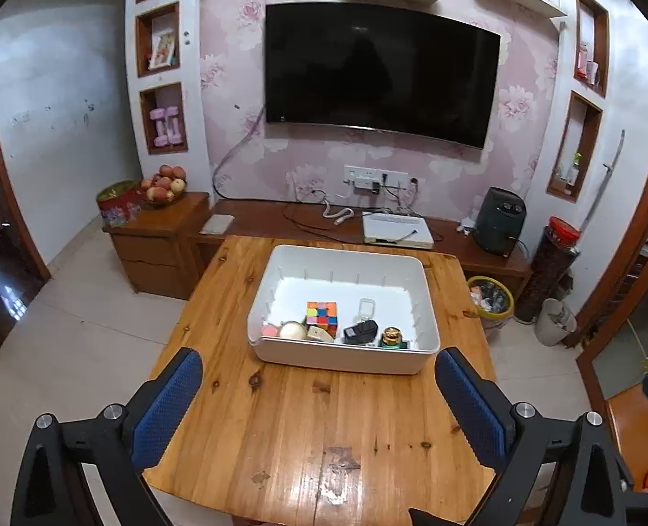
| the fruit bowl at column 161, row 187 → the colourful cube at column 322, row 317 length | 46 inches. |
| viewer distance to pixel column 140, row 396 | 3 inches. |
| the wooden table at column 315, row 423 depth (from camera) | 15 inches. |
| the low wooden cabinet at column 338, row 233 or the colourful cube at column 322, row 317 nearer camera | The colourful cube. |
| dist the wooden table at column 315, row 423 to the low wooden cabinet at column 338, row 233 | 39 inches. |
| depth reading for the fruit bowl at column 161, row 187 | 47 inches. |
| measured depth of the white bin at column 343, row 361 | 17 inches. |
